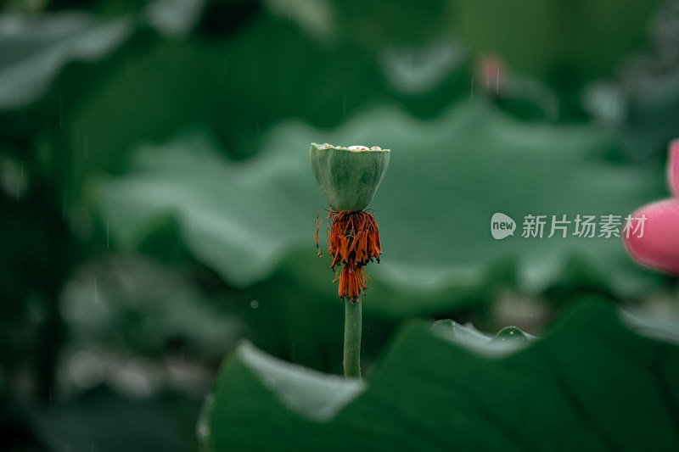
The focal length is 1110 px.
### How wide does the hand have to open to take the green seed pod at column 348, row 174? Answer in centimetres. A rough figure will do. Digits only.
6

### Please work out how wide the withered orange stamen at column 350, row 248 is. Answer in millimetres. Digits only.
54

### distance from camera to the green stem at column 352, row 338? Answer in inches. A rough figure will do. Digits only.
35

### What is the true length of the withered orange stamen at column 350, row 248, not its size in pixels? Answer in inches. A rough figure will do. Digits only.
3

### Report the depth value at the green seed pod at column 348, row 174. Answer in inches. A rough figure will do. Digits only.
35

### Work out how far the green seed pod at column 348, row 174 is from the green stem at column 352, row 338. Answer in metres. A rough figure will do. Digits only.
0.13

